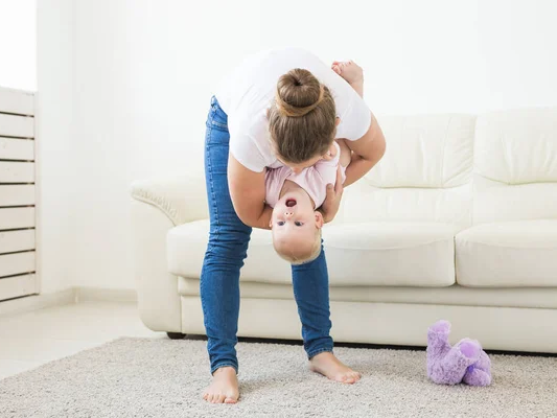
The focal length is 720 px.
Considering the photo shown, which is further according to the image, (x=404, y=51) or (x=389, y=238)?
(x=404, y=51)

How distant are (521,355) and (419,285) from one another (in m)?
0.38

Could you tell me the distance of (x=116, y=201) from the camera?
3.59 meters

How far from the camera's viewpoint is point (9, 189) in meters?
3.21

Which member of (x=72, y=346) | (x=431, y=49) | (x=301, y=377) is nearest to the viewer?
(x=301, y=377)

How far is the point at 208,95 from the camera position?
346cm

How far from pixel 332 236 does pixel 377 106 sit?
3.60 ft

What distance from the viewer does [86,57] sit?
12.0ft

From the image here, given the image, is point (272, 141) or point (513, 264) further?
point (513, 264)

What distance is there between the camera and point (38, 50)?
341cm

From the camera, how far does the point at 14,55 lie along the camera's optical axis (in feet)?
11.2

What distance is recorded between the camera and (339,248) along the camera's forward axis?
2295 mm

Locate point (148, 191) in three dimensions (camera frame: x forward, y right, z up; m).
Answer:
(2.58, -0.47, 0.06)

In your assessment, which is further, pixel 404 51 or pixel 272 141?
pixel 404 51

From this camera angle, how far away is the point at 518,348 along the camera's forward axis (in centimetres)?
220

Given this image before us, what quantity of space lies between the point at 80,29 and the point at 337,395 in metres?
2.57

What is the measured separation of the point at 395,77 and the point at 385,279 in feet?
4.12

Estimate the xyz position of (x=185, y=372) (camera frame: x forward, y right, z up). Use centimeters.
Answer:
(207, -27, -47)

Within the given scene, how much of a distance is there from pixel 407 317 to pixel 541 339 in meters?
0.41

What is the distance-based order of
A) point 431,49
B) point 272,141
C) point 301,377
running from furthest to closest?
point 431,49 → point 301,377 → point 272,141

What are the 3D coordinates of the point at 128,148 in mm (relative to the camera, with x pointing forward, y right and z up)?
(3570, -749, 299)

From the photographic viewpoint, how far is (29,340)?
2670mm

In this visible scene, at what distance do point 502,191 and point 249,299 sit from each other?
1057 millimetres
